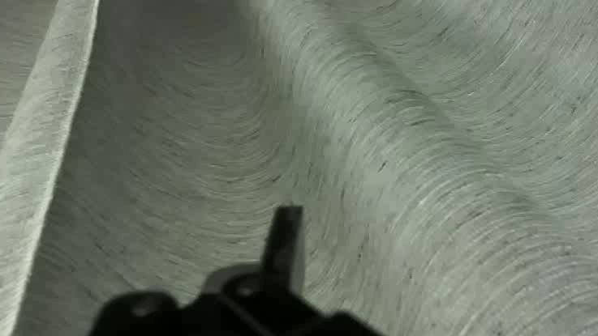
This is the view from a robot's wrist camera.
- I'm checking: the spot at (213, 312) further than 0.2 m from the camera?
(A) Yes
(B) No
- (B) No
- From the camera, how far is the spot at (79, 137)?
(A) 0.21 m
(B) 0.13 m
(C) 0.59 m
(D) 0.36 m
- (D) 0.36 m
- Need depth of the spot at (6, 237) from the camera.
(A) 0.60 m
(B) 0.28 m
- (B) 0.28 m
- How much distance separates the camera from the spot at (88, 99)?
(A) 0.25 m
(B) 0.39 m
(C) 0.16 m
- (B) 0.39 m
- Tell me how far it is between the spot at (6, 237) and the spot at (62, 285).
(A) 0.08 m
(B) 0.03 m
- (B) 0.03 m
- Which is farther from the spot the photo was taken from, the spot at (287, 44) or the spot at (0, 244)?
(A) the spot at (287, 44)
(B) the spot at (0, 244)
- (A) the spot at (287, 44)
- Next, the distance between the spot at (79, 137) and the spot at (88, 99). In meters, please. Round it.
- 0.05 m
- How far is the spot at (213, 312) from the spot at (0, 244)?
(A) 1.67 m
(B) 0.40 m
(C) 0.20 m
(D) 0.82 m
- (C) 0.20 m
